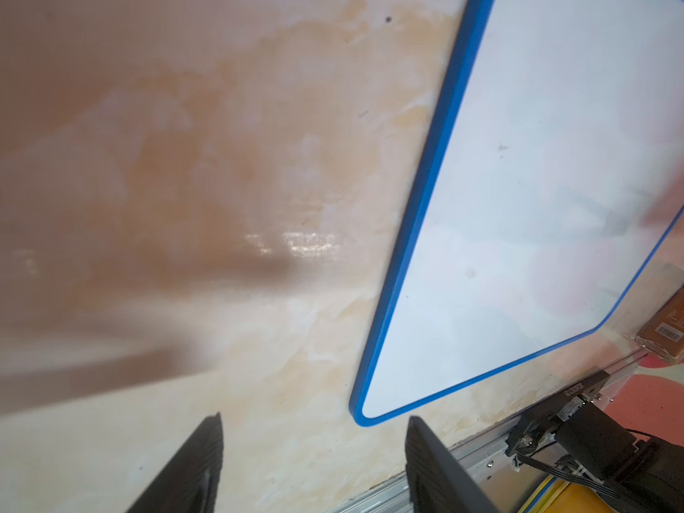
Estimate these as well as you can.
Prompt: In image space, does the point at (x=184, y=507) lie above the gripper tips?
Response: no

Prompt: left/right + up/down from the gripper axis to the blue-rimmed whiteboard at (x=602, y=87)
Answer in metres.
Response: right by 0.120 metres, up by 0.088 metres

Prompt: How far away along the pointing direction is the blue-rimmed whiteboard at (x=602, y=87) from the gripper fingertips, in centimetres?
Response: 8.2 centimetres

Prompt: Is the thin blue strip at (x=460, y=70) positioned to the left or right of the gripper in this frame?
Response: right

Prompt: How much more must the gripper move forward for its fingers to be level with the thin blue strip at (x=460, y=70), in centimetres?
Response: 4.6 centimetres

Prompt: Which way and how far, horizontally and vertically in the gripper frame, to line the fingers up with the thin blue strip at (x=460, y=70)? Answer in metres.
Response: right by 0.044 metres, up by 0.092 metres

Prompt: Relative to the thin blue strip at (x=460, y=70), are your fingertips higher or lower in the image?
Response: lower

